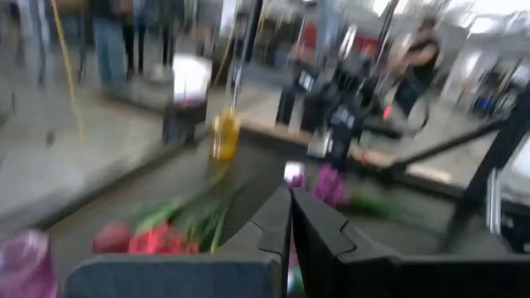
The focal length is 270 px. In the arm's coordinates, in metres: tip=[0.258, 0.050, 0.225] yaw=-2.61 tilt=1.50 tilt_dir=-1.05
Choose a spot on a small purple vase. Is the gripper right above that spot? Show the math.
Small purple vase: pixel (28, 281)
Going straight down, the gripper lands: below the picture
Offset right in the picture: about -0.190 m
Offset up in the picture: about 0.076 m
Picture right, in the arm's axes = (cos(yaw), sin(yaw)) = (cos(-2.61), sin(-2.61)) = (-0.862, -0.507)
Picture up, in the arm's axes = (-sin(yaw), cos(yaw)) = (0.507, -0.862)
Move = offset right * picture right + offset up * picture up = -0.190 * (-0.862, -0.507) + 0.076 * (0.507, -0.862) = (0.202, 0.031) m
Target = tip + move = (0.258, 0.050) + (0.202, 0.031) = (0.460, 0.081) m
Length of the move = sqrt(0.202^2 + 0.031^2) = 0.204 m
Lined up (within 0.02 m)? 0.204 >= 0.02, so no
